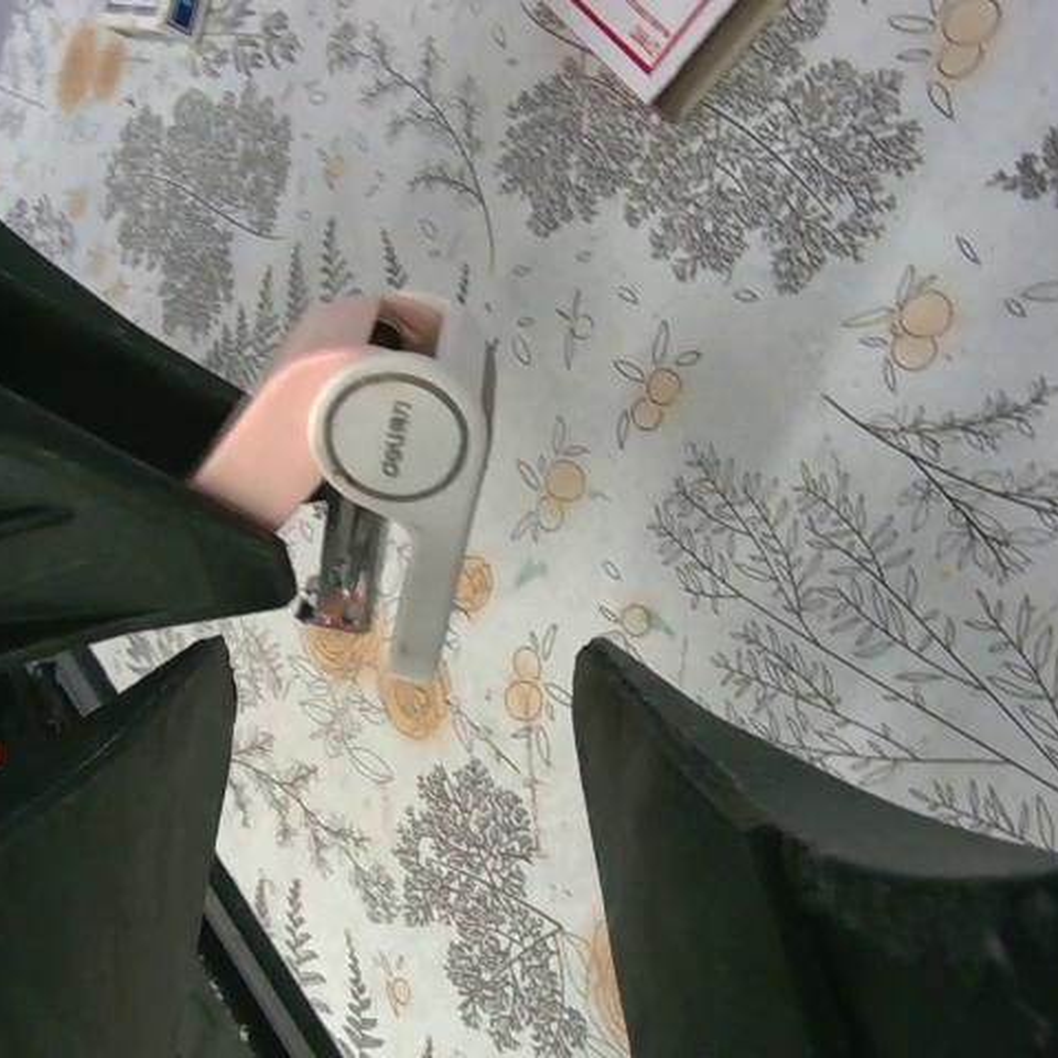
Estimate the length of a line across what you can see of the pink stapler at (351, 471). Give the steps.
Physical span: about 4.0 cm
Endpoints: (219, 440), (476, 502)
Apparent span = sqrt((476 - 219)^2 + (502 - 440)^2) = 264 px
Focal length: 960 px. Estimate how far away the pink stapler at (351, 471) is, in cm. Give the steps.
Depth = focal length * physical span / apparent span = 960 * 4.0 / 264 = 14.5 cm
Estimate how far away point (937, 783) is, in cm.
18.8
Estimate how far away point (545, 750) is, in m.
0.256
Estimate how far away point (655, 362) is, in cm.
24.0
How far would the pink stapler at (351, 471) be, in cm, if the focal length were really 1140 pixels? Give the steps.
Depth = focal length * physical span / apparent span = 1140 * 4.0 / 264 = 17.3 cm
